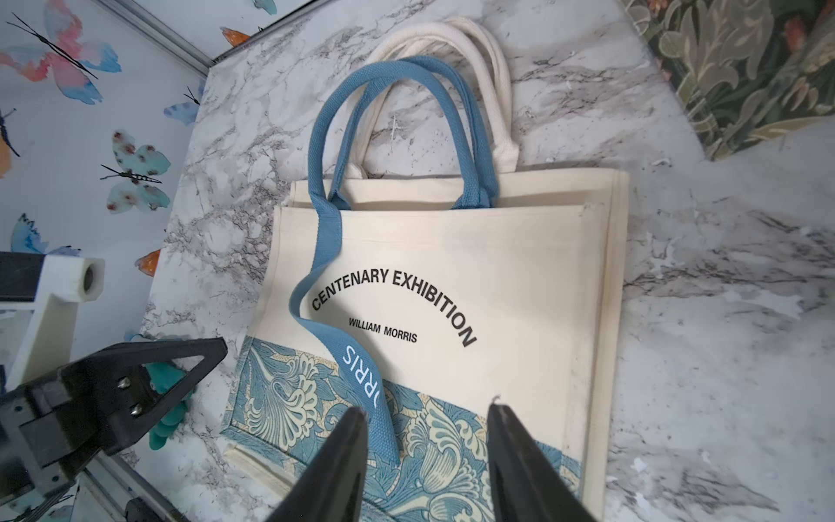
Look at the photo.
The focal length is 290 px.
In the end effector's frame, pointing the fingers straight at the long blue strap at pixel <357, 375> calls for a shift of 0.057 meters left and 0.115 meters down.
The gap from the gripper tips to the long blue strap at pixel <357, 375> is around 0.180 meters.
